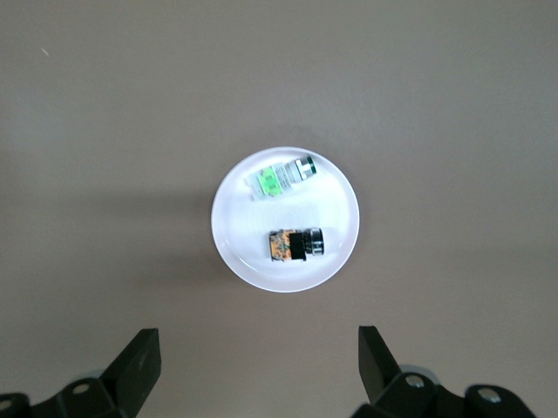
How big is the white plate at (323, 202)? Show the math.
Real size ≈ 18.4 cm
Edge pixels: (212, 219), (358, 219)
Apparent size = 358 − 212 = 146 px
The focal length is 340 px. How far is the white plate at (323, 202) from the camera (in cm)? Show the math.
Depth = focal length × real size ÷ apparent size = 340 × 18.4 ÷ 146 = 42.8 cm
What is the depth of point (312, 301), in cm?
45.9
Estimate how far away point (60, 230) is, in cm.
43.5
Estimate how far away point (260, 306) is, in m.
0.458
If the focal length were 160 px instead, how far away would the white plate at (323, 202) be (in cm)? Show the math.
Depth = focal length × real size ÷ apparent size = 160 × 18.4 ÷ 146 = 20.2 cm
